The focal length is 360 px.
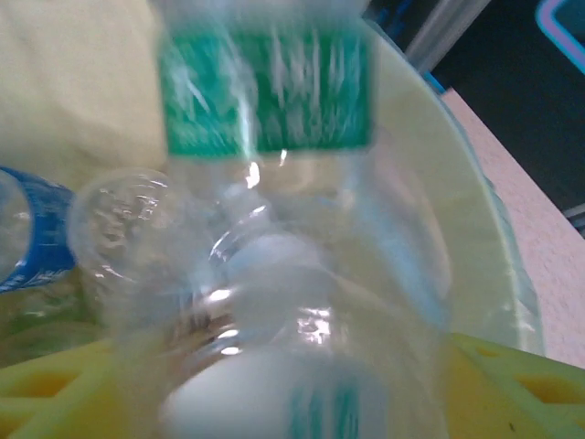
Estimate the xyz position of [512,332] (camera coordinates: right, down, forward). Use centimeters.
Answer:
(6.9, 3.5, 11.0)

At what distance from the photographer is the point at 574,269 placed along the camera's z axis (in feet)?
1.626

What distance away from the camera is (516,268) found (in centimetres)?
11.5

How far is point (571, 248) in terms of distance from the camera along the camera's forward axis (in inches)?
19.94

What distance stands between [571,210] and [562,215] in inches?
0.52

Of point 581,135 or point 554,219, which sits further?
point 554,219

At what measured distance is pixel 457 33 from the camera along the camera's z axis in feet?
1.645

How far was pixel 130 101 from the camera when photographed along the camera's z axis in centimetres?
20.4

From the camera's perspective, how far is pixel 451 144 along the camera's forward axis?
13.1 centimetres

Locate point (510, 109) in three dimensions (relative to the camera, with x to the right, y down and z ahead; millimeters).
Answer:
(314, -158, 508)

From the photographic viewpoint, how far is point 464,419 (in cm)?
7.9

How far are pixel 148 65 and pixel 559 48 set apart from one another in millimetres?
481

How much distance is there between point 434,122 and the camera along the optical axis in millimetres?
134

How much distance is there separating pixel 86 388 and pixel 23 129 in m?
0.181

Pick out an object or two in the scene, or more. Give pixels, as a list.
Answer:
- green bottle (266,91)

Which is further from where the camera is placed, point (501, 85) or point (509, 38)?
point (501, 85)

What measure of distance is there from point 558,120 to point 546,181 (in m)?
0.095

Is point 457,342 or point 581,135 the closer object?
point 457,342
